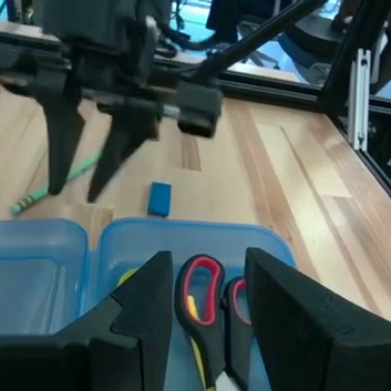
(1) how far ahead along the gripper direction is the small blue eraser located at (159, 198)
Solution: 22 centimetres more.
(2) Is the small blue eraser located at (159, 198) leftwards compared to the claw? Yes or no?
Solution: yes
